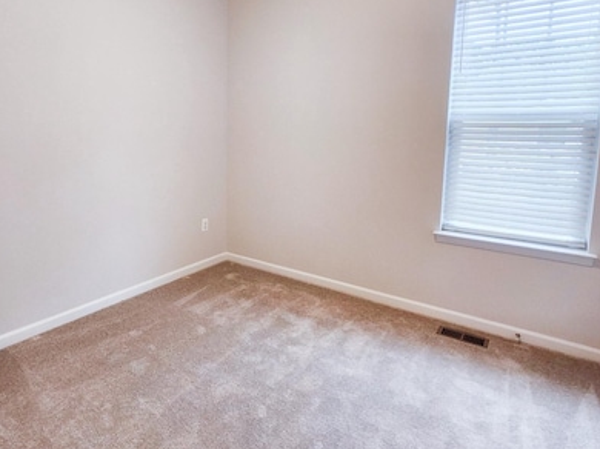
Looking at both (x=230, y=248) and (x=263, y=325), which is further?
(x=230, y=248)

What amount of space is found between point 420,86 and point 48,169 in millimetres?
2482

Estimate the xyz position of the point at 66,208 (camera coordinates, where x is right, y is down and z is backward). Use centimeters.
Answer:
(-152, -10, -226)

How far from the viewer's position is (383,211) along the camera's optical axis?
2.96 meters

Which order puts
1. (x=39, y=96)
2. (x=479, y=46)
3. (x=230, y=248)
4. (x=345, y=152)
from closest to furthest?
(x=39, y=96) → (x=479, y=46) → (x=345, y=152) → (x=230, y=248)

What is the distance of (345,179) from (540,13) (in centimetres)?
152

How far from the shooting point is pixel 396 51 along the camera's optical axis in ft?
8.73

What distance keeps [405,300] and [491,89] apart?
1.52 metres

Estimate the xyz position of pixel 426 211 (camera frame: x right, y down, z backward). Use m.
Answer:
(0.82, -0.12, -2.82)

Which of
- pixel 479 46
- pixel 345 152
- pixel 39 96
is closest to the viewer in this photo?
pixel 39 96

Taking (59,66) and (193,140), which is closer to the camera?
(59,66)

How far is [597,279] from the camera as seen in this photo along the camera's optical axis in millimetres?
2471

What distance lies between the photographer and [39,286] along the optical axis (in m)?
2.20

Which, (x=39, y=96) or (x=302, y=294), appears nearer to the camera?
(x=39, y=96)

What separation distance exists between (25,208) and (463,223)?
279cm

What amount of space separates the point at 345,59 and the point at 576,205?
5.48 feet

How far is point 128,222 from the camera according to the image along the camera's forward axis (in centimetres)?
271

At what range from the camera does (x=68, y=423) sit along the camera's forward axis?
1632mm

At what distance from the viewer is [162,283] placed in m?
3.09

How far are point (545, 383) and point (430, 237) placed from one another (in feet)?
3.11

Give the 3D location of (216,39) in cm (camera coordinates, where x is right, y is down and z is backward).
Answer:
(-76, -168, -318)

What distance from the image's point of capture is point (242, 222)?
365cm

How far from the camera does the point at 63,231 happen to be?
2268mm
